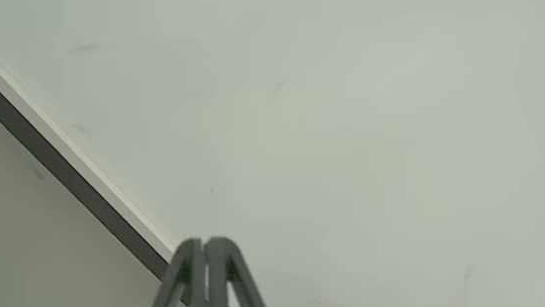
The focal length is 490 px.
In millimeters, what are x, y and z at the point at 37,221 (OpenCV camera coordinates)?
(-346, 98, 666)

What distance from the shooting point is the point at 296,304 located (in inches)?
33.40

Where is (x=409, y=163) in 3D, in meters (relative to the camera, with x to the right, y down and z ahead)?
(0.190, 0.017, 0.719)

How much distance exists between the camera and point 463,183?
0.73 metres

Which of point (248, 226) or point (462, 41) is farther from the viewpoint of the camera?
point (248, 226)

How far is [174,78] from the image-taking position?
0.68 metres

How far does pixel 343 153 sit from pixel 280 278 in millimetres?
254

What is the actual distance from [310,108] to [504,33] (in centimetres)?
24.3

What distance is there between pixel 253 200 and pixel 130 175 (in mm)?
199

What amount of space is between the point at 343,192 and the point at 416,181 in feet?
0.33

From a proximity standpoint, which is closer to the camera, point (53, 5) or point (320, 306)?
point (53, 5)

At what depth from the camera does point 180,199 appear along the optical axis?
762 mm

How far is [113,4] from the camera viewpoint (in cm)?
63.2

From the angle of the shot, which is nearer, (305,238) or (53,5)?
(53,5)

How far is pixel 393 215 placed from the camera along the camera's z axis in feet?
2.48

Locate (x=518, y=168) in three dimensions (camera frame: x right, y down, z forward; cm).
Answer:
(33.3, 2.4, 71.6)

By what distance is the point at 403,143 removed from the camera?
2.317ft

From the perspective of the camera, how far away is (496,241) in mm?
770

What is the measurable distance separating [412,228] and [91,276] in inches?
19.61

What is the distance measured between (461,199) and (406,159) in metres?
0.11

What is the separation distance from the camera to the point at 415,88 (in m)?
0.67
